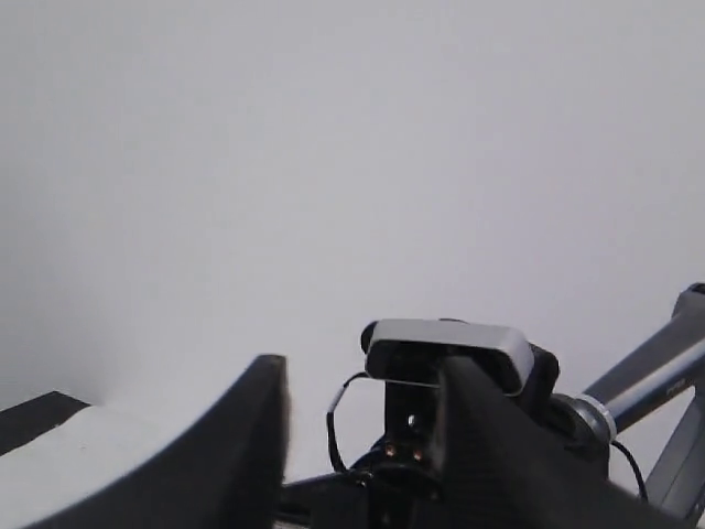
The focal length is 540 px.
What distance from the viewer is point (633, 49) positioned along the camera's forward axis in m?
0.579

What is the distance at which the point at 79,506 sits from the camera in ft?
0.212

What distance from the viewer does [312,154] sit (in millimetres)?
694

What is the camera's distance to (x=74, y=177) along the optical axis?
0.786m

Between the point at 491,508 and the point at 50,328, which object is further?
the point at 50,328

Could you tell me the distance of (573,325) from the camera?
0.648m

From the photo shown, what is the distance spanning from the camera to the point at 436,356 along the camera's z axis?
253mm

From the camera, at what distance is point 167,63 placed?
72.6cm

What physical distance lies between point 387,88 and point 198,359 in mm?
459

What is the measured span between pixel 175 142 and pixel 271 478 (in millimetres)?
700

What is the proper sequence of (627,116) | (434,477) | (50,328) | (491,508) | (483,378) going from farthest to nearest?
(50,328) > (627,116) > (434,477) > (483,378) > (491,508)

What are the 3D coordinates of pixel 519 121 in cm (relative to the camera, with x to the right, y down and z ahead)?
(18.9, -13.5, 62.1)

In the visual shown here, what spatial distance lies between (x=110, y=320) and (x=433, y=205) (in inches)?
20.02

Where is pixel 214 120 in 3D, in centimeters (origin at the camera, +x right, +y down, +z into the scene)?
(-18.4, -15.9, 72.2)

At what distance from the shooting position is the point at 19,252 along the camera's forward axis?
0.837 m

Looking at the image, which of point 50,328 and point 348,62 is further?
point 50,328

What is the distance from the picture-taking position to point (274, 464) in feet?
0.342

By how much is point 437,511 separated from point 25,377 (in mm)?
851

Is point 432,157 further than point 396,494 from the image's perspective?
Yes

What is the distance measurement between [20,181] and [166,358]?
0.340 metres

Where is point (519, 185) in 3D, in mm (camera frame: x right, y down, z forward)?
(193, -64, 634)

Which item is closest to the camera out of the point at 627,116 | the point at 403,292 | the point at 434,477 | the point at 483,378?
the point at 483,378

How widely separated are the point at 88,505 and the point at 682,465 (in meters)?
0.505
